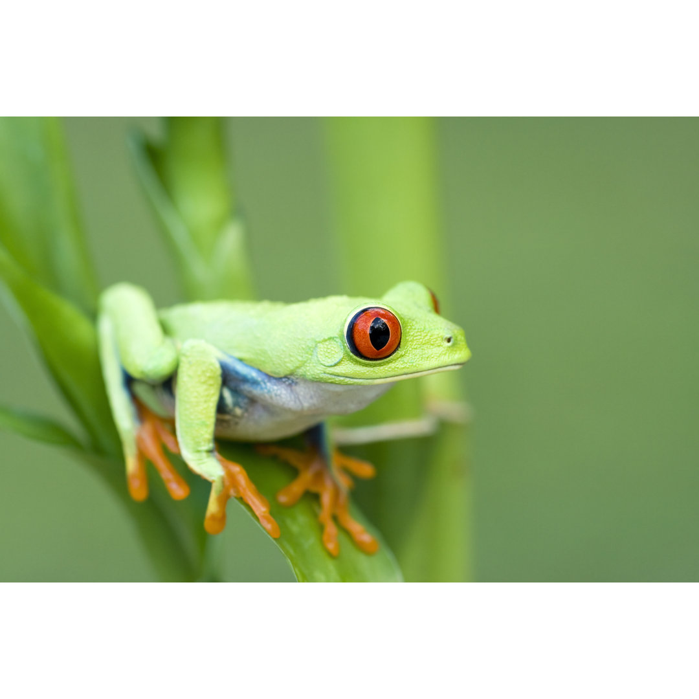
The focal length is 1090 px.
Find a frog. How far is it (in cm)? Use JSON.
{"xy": [263, 390], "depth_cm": 14.0}
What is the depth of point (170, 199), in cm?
14.9
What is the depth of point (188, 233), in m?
0.147
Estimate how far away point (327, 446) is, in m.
0.149
